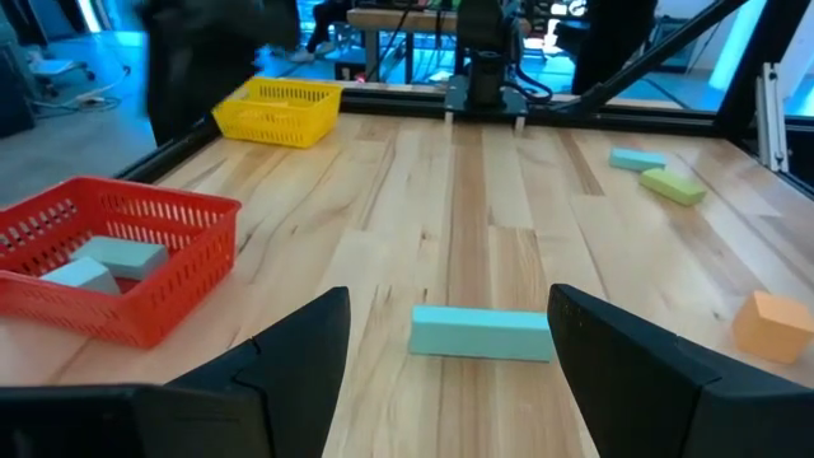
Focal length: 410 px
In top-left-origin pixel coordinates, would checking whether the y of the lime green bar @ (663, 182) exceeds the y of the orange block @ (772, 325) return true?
no
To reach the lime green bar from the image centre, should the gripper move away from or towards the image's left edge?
away from
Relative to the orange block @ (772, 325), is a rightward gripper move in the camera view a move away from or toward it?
toward
